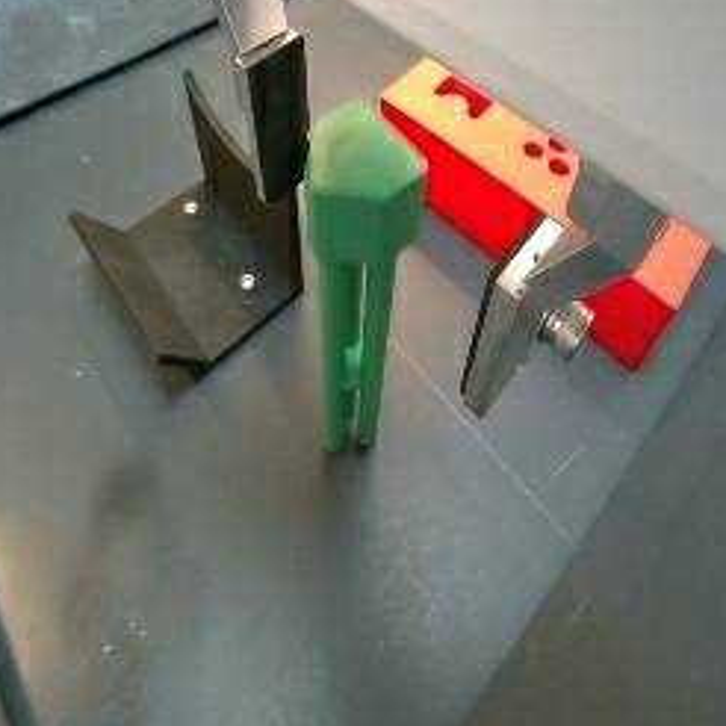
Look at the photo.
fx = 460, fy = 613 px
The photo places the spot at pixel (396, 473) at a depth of 27.0 cm.
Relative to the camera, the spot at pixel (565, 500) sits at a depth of 26.7 cm.
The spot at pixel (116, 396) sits 28.5 cm from the camera.
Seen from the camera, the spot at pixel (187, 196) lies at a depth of 35.4 cm.
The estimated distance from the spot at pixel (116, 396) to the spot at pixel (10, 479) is 6.5 cm.
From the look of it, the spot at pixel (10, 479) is 25.8 cm from the camera.
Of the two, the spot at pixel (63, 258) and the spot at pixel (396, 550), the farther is the spot at pixel (63, 258).
